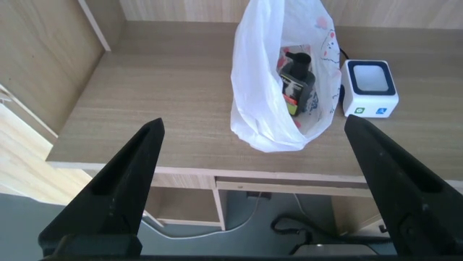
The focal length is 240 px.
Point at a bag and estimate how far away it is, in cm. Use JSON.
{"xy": [269, 38], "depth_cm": 36.7}
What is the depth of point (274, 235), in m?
1.000
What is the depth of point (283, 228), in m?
1.015
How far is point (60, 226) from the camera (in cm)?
7.0
